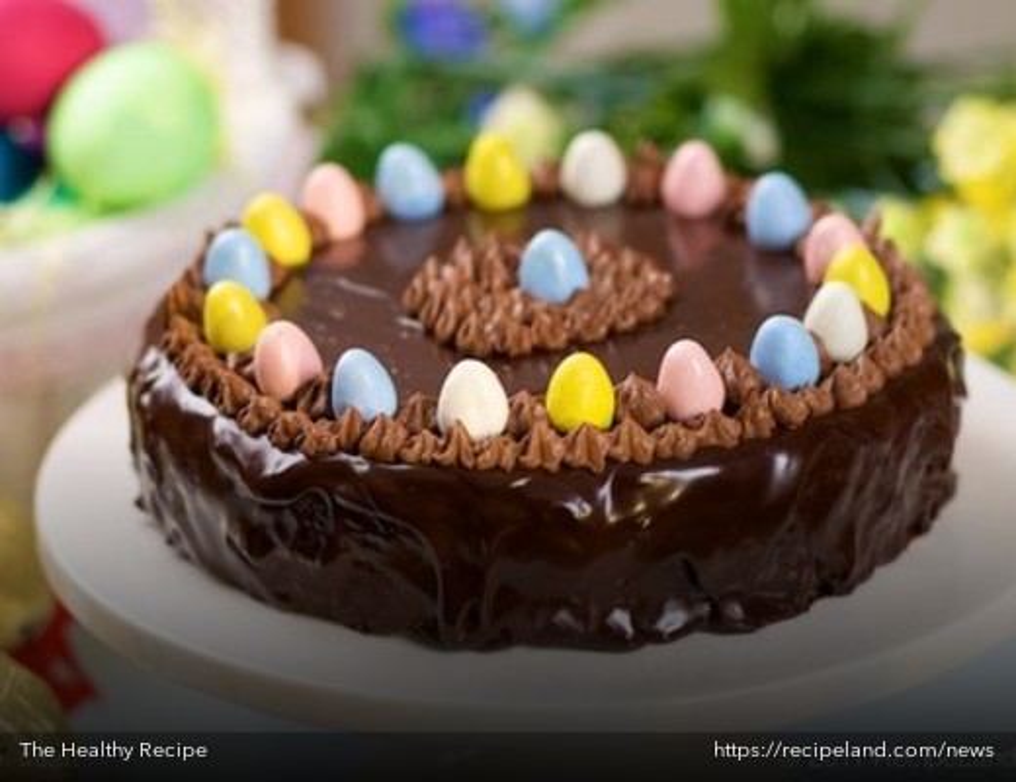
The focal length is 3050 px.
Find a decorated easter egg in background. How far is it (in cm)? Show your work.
Pixel: (133, 128)
Endpoints: (59, 176), (206, 79)
Apparent span = √((206 − 59)² + (176 − 79)²) = 176 px
True span ≈ 6.3 cm
Depth = focal length × true span / apparent span = 3050 × 6.3 / 176 = 109.2 cm
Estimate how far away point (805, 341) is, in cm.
82.8
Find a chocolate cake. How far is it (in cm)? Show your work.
Pixel: (546, 474)
Endpoints: (135, 433), (956, 421)
Apparent span = √((956 − 135)² + (433 − 421)²) = 821 px
True span ≈ 22.1 cm
Depth = focal length × true span / apparent span = 3050 × 22.1 / 821 = 82.1 cm
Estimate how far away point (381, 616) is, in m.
0.812
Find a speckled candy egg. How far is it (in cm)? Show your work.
Pixel: (581, 393)
Endpoints: (577, 427), (583, 352)
Apparent span = √((583 − 577)² + (427 − 352)²) = 75 px
True span ≈ 2.0 cm
Depth = focal length × true span / apparent span = 3050 × 2.0 / 75 = 81.3 cm
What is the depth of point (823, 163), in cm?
121.1
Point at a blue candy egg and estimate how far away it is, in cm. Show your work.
Pixel: (409, 182)
Endpoints: (389, 145), (426, 217)
Apparent span = √((426 − 389)² + (217 − 145)²) = 81 px
True span ≈ 2.6 cm
Depth = focal length × true span / apparent span = 3050 × 2.6 / 81 = 97.9 cm
